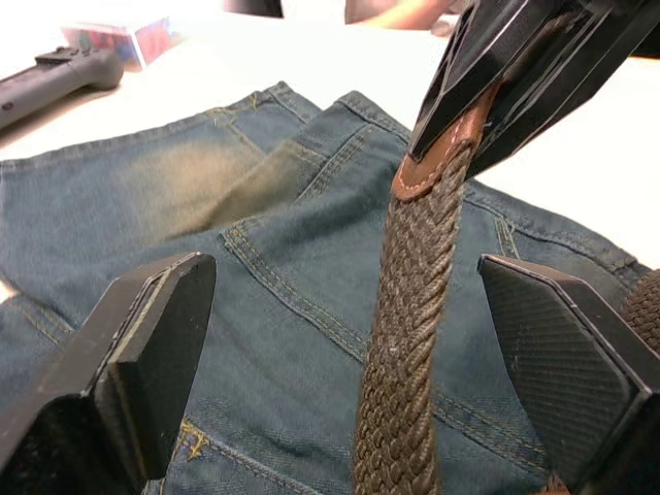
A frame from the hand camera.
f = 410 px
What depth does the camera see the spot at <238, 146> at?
That's 343mm.
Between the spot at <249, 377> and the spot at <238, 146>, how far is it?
That's roughly 213mm.
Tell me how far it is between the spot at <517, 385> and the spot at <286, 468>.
Around 113mm, point to point.
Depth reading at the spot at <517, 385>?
86mm.
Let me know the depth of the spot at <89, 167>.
Its depth is about 338mm.
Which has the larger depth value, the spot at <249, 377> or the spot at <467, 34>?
The spot at <249, 377> is deeper.
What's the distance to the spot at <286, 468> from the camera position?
163mm.
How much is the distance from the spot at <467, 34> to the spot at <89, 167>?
That's roughly 330mm.
